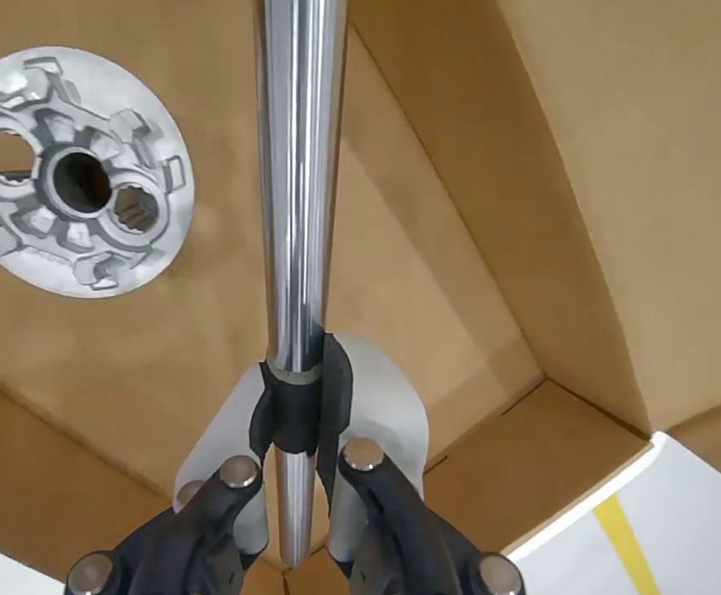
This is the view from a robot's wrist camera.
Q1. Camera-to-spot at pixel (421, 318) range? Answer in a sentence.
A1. In camera coordinates, the spot at pixel (421, 318) has a depth of 8.4 inches.

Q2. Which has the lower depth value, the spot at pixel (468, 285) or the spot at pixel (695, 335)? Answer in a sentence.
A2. Checking the spot at pixel (468, 285) against the spot at pixel (695, 335), the one with less depth is the spot at pixel (695, 335).

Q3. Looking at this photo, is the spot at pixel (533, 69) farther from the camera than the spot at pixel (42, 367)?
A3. no

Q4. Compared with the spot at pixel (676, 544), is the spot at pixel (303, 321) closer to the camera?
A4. yes

